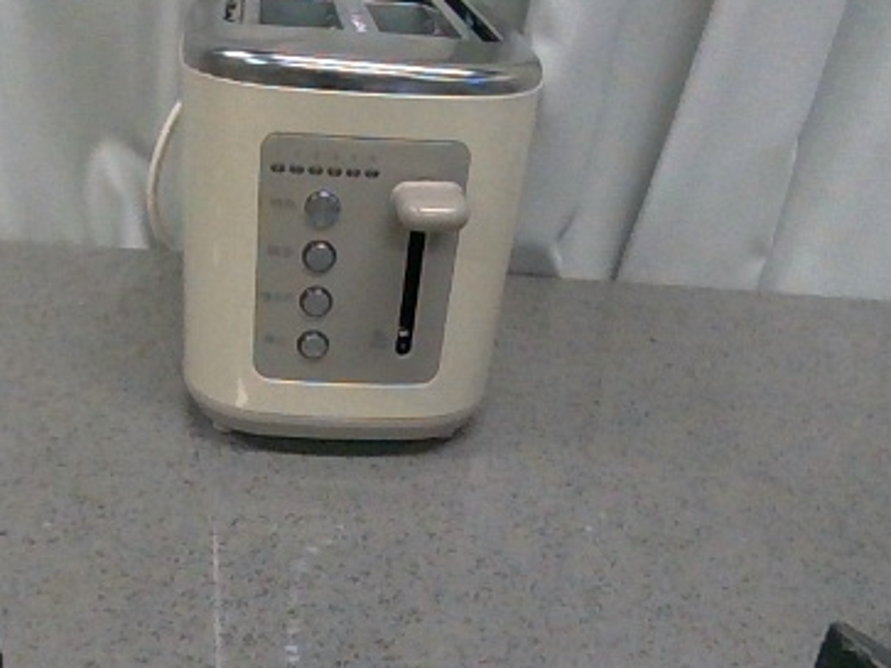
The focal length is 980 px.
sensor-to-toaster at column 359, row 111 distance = 15.4 in
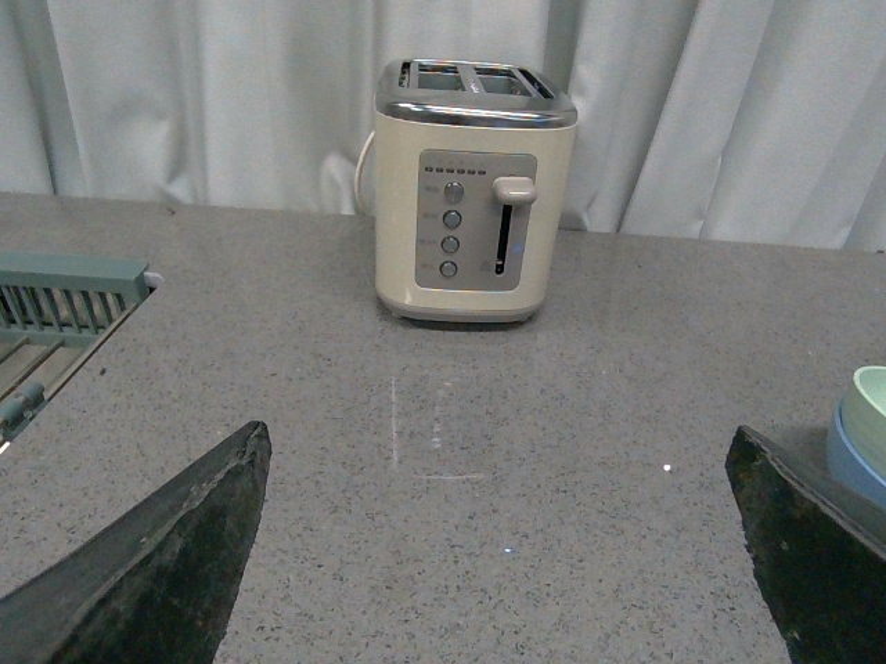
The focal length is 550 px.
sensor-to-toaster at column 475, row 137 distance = 15.4 in
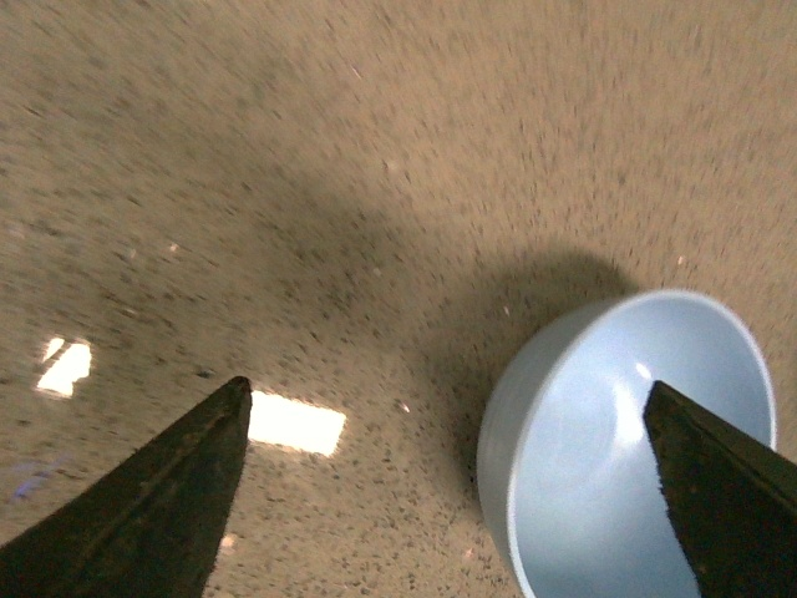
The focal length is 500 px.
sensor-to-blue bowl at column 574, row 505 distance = 8.8 in
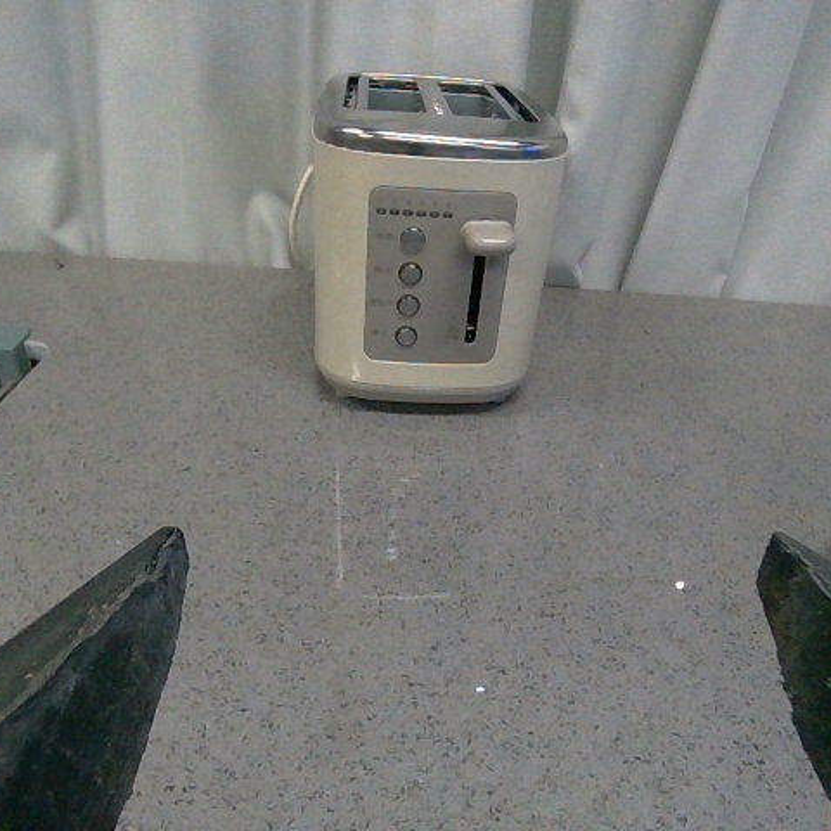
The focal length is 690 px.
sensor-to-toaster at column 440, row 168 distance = 15.3 in
